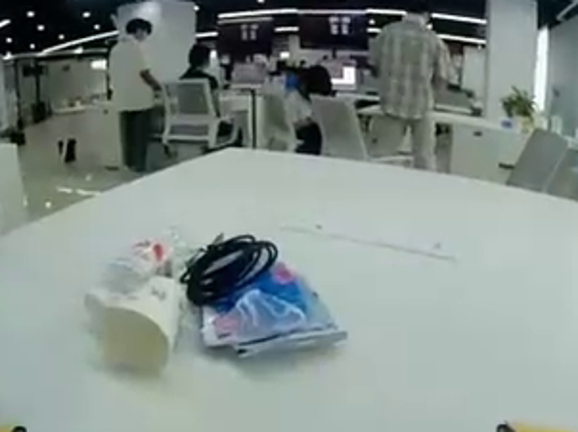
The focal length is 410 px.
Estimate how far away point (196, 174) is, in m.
0.995
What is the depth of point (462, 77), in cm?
491.1
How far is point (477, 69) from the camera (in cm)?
474.1
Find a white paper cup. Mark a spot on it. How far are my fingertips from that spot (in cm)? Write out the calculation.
Where the fingertips would meet: pixel (292, 422), depth: about 12.8 cm
White paper cup: pixel (138, 324), depth: about 32.9 cm
Ahead = object depth - fingertip depth = 32.9 - 12.8 = 20.1 cm
Right of the fingertips: about -11.3 cm
Down from the fingertips: about 0.1 cm
Straight-line distance = sqrt(ahead^2 + right^2 + down^2) = sqrt(20.1^2 + (-11.3)^2 + 0.1^2) = 23.1 cm
